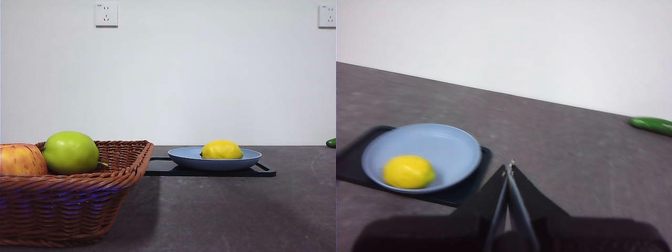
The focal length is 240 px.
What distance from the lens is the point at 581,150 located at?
570mm

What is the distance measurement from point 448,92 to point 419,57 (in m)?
0.17

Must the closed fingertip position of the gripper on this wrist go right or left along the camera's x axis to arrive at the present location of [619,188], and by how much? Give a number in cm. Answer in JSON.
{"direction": "right", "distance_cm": 21.9}

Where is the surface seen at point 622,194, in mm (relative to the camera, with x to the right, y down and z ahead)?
(220, 133, 456)

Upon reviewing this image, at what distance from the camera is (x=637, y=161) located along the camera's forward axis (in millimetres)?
558

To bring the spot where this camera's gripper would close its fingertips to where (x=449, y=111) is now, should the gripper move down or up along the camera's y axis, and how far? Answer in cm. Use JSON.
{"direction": "up", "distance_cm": 6.7}

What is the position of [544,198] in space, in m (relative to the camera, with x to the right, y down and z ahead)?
(0.014, 0.028, 0.092)

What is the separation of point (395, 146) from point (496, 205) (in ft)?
1.41

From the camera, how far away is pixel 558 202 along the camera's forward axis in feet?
1.37

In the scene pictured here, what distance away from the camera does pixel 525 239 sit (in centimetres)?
8.5

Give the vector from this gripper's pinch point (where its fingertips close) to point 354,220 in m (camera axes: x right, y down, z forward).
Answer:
(-0.218, 0.105, 0.211)

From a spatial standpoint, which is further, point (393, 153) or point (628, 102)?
point (628, 102)

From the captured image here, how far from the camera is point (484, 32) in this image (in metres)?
0.72

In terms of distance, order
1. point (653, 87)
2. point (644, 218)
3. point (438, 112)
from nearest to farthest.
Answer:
point (644, 218)
point (438, 112)
point (653, 87)

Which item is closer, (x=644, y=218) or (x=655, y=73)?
(x=644, y=218)

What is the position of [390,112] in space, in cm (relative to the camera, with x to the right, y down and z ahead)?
(-29.4, -3.2, 59.6)

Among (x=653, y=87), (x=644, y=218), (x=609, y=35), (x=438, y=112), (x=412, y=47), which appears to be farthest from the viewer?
(x=412, y=47)

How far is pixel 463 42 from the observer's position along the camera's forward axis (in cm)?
74.8

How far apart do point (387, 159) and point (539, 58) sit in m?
0.52

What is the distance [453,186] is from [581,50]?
21.44 inches

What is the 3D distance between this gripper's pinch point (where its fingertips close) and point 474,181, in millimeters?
313

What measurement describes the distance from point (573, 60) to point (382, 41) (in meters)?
0.62

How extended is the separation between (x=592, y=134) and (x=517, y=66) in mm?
315

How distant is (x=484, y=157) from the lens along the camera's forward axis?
18.99 inches

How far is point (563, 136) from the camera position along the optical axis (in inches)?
24.22

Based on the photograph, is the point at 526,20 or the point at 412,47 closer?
the point at 526,20

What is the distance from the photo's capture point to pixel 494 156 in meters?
0.50
